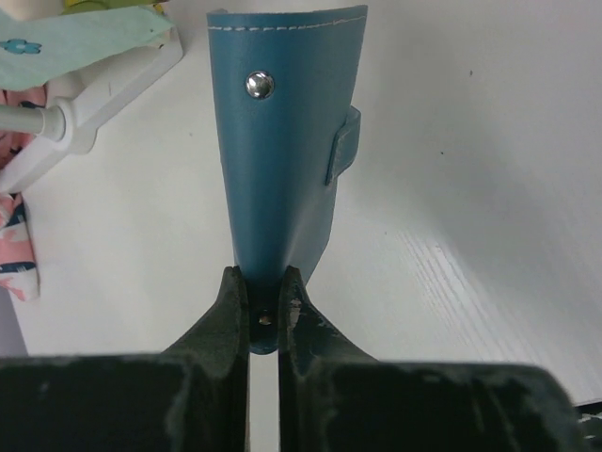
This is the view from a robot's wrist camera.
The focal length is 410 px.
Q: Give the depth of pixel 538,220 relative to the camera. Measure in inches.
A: approximately 8.2 in
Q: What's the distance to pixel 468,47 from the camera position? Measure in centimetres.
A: approximately 21.7 cm
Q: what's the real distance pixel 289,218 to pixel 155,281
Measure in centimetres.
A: approximately 29.2 cm
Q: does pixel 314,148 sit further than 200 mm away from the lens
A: nope
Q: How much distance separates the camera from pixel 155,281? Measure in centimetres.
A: approximately 37.4 cm
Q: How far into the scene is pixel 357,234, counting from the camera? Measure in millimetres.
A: approximately 260 mm
